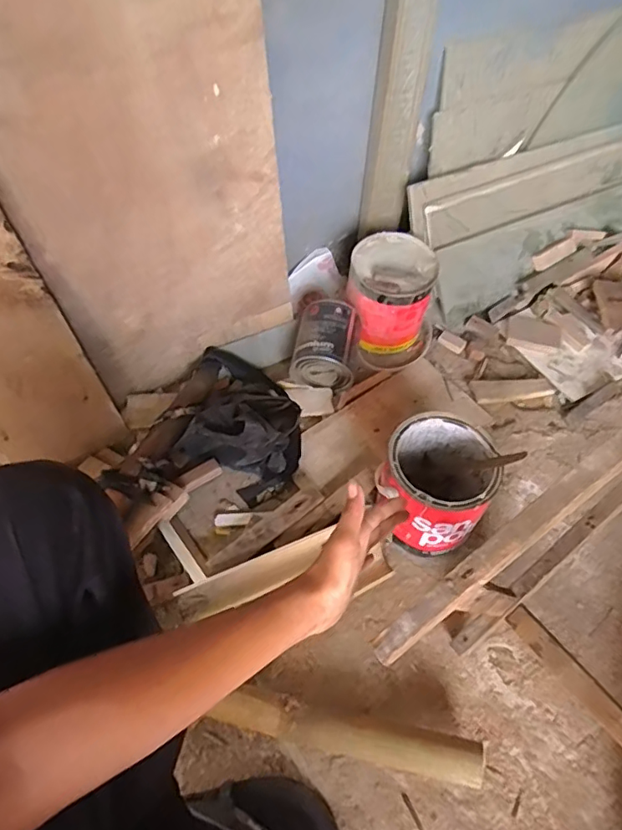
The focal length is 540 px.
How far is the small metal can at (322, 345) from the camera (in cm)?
95.2
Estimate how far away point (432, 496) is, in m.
0.704
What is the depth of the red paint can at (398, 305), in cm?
98.9
